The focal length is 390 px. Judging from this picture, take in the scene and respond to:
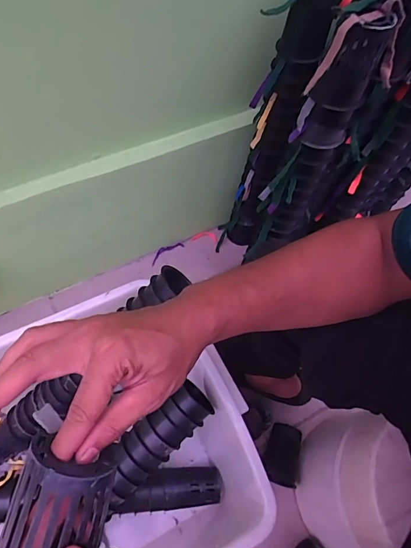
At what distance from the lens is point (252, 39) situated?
66.4cm

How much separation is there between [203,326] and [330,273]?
13.1cm

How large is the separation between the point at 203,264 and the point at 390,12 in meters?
0.66

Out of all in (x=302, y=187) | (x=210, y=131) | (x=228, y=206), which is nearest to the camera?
(x=302, y=187)

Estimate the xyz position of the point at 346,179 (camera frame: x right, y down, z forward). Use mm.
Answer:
(273, -186, 775)

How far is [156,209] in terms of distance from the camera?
89.1cm

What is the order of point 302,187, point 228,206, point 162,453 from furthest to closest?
point 228,206, point 302,187, point 162,453

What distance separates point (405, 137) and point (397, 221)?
1.268ft

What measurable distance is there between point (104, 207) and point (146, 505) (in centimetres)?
55.8

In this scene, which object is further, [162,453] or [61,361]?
[162,453]

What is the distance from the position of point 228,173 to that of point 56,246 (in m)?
0.42

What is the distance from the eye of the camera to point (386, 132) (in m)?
0.66

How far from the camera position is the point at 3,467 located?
2.308 feet

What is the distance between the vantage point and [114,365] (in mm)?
250

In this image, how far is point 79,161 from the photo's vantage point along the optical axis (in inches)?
27.07

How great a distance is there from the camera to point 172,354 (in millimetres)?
277

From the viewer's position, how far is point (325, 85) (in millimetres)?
517

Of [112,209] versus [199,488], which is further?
[112,209]

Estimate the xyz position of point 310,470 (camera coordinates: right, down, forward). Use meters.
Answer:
(0.190, 0.361, 0.742)

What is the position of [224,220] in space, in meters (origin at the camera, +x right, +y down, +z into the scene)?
(0.048, -0.146, 1.058)

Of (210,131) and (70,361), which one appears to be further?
(210,131)

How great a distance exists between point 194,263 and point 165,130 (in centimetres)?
37.5

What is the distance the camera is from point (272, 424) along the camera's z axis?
2.673 feet
